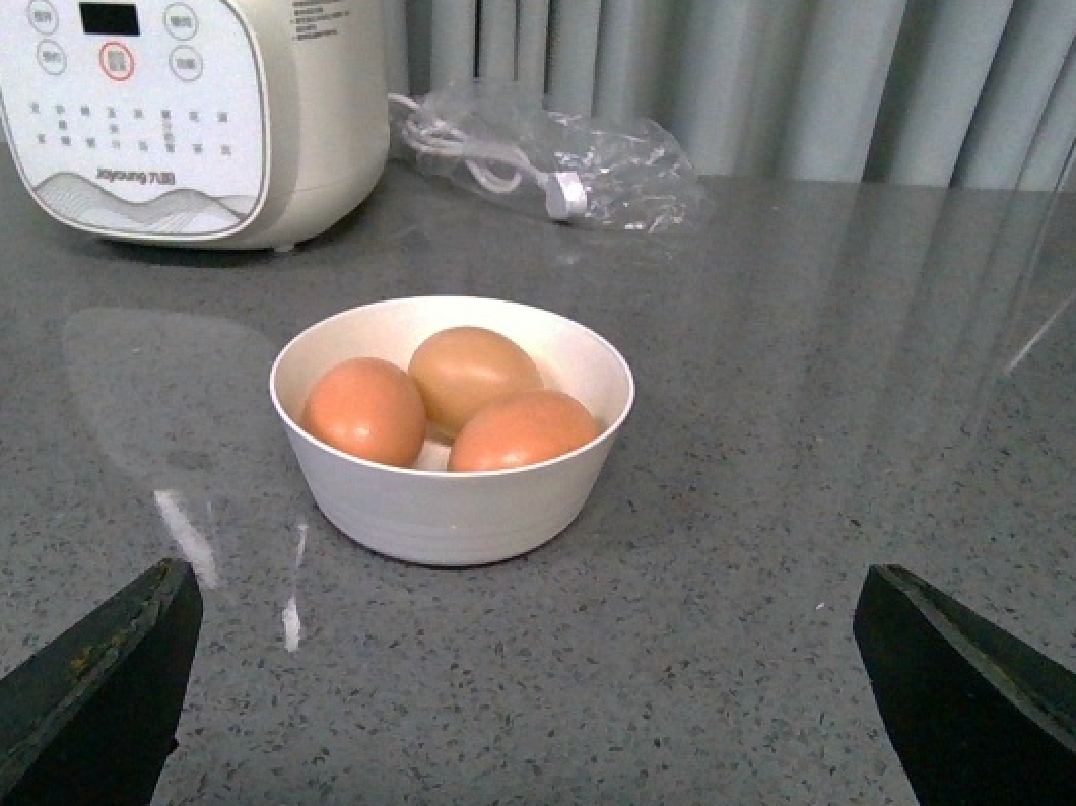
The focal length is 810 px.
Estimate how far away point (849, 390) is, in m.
0.36
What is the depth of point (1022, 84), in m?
0.63
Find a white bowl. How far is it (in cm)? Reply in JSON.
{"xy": [427, 514], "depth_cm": 23.4}
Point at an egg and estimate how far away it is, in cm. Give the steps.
Position in the image: (362, 409)
Opposite edges: (312, 386), (425, 427)
Apparent size = √((425 - 312)² + (427 - 386)²) = 120 px
Physical size ≈ 4.1 cm
Depth = focal length × physical size / apparent size = 810 × 4.1 / 120 = 27.7 cm
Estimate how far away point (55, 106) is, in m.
0.42
